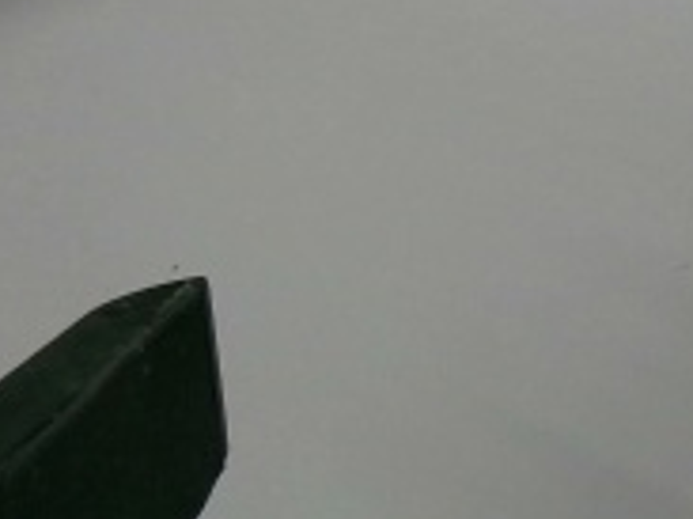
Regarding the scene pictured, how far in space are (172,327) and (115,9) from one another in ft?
1.243

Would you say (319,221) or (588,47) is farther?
(588,47)

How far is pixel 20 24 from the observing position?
43.3cm

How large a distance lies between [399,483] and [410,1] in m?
0.246

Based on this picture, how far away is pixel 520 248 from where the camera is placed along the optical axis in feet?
0.868

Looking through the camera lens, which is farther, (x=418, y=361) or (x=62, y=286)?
(x=62, y=286)

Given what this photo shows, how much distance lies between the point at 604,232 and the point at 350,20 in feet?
0.580

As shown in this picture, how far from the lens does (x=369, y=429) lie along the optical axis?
0.231m

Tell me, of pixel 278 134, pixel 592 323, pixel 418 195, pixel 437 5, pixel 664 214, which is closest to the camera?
pixel 592 323

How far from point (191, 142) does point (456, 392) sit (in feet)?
0.534

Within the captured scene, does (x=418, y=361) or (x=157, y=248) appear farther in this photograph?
(x=157, y=248)

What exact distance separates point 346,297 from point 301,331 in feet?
0.058

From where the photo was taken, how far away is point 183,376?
86 millimetres

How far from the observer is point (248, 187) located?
0.314 metres

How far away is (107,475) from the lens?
2.93 inches

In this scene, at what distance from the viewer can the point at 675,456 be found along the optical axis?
20.2 centimetres

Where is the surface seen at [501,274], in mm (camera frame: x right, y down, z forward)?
(50, 5, 259)

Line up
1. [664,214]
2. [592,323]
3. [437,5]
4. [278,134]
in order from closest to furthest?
[592,323] < [664,214] < [278,134] < [437,5]

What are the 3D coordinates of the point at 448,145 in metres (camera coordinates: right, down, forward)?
(0.039, -0.043, 0.308)

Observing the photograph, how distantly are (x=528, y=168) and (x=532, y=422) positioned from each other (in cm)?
10.6

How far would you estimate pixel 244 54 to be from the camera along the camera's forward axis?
14.93 inches

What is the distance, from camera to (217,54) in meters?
0.383

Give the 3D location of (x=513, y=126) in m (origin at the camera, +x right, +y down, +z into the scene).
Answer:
(0.063, -0.051, 0.308)
